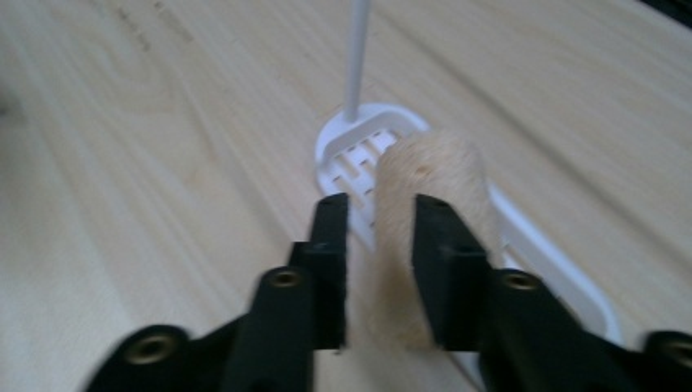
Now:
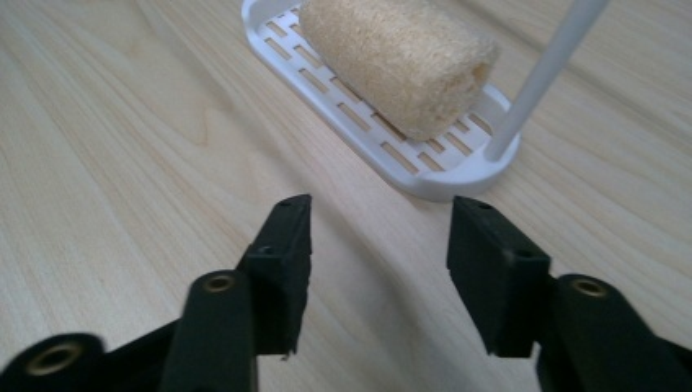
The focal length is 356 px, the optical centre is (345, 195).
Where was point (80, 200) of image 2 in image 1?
hidden
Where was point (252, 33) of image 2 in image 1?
[322, 173]
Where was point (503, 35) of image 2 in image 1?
[584, 192]
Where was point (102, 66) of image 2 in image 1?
[159, 196]
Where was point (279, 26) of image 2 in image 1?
[350, 163]
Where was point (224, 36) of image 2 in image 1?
[290, 169]
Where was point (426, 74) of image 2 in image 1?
hidden
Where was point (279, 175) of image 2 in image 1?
[352, 362]
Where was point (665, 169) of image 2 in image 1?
out of view
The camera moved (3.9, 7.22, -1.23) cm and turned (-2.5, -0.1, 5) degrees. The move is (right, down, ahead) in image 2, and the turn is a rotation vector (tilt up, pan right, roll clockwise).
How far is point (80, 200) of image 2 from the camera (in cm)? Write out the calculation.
Match in image 1: hidden, so can't triangulate
Depth ≈ 15.7 cm
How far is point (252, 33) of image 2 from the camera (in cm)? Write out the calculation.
Match in image 1: (322, 173)
Lens distortion: small
Corrected for the turn = (322, 173) rotated by (2.5, 0.1, -5) degrees = (320, 159)
Shift in y = 159 - 33 = 126 px
Pixels from centre = 159 - 195 = -36 px
Depth = (focal length * move down - pixels from centre * move ahead) / shift = (356 * 7.22 - (-36) * (-1.23)) / 126 = (2570.32 - 44.28) / 126 = 2526.04 / 126 = 20.0 cm
